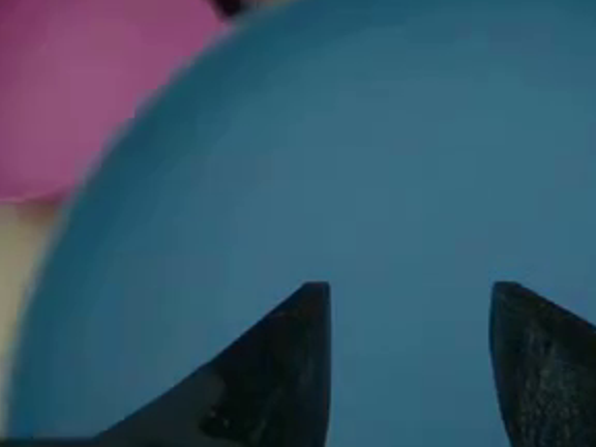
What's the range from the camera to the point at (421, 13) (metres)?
Estimated at 0.19 metres.
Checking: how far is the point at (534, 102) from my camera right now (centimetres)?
It's 18 centimetres away.
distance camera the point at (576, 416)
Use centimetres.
Close to 7 centimetres.
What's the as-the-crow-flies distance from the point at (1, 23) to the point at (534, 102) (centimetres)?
Close to 33 centimetres.
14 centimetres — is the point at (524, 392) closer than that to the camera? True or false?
true
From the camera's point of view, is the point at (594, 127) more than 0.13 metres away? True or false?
true
